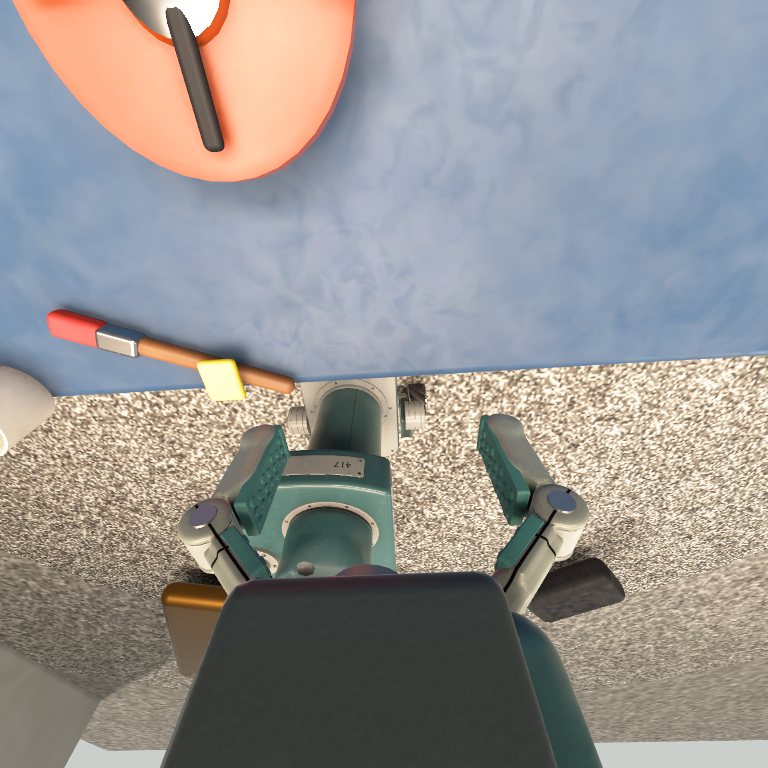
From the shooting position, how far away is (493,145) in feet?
0.836

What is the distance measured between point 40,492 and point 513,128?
2622mm

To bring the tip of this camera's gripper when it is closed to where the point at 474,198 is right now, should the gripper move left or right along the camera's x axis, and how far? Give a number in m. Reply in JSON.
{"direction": "right", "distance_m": 0.078}

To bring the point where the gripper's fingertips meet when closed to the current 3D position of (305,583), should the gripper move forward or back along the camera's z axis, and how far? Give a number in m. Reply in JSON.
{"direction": "back", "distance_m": 0.083}

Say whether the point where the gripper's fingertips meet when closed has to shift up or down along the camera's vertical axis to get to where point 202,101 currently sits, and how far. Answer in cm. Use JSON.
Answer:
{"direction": "up", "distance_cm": 17.3}

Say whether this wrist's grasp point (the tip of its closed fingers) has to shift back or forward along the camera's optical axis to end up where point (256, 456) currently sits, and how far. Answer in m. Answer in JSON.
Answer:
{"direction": "back", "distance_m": 0.018}

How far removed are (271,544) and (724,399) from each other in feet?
6.331

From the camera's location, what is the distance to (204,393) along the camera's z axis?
1410 millimetres

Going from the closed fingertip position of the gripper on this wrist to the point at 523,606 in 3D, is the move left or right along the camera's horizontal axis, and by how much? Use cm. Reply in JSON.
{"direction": "right", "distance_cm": 3.0}

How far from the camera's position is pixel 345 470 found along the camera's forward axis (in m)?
0.514

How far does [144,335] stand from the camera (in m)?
0.337

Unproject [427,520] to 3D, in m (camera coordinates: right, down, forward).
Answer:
(0.257, 0.808, 1.897)

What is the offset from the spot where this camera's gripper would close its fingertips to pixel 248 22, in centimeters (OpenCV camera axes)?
(-7.0, -20.6, 4.8)

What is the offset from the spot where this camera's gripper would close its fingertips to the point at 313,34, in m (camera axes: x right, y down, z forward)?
(-0.037, -0.205, 0.052)

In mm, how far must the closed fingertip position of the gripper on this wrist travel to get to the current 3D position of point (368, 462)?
438

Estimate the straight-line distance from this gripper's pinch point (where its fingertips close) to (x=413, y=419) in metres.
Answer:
0.868

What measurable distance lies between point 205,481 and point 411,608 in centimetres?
199.8

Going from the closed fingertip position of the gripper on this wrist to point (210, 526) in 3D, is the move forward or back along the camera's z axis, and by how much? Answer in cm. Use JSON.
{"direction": "back", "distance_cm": 3.8}

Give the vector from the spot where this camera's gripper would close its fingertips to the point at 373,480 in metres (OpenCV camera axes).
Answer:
(-0.016, 0.135, 0.393)

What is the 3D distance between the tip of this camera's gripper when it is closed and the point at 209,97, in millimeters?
208
